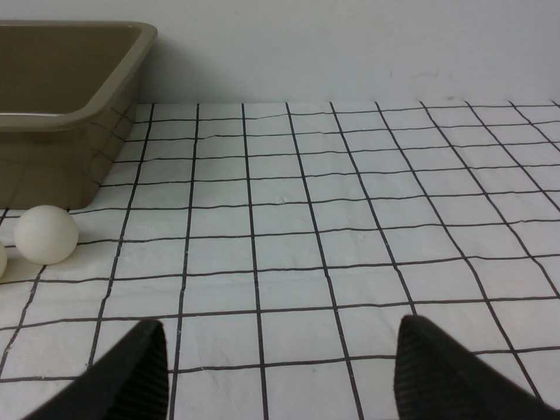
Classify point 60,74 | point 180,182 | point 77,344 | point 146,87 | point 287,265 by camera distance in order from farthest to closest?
point 146,87 → point 60,74 → point 180,182 → point 287,265 → point 77,344

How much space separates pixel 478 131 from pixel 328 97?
160 mm

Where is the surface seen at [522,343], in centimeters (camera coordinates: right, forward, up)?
(14.1, 31.2, -7.8)

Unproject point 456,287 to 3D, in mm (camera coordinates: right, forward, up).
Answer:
(115, 348, -51)

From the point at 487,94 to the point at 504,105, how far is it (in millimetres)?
22

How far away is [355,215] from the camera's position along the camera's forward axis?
0.414 m

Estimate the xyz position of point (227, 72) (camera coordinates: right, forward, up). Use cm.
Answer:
(-5.6, 56.6, 14.7)

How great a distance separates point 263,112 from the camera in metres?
0.567

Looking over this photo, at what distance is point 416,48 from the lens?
556 mm

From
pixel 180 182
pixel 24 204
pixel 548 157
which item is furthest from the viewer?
pixel 548 157

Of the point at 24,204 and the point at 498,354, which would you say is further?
the point at 24,204

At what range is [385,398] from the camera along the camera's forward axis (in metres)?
0.278

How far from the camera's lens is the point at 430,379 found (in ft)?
0.320

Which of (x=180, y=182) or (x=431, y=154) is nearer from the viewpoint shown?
(x=180, y=182)

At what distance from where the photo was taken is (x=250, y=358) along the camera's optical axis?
0.978ft

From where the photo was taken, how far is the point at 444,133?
0.529 m

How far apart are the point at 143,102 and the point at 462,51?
0.343 metres

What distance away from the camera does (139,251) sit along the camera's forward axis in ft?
1.228

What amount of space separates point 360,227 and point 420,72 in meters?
0.249

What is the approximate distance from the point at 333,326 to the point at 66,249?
0.606 ft

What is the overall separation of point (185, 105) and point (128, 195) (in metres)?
0.179

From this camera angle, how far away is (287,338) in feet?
1.020

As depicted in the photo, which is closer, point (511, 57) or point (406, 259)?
point (406, 259)
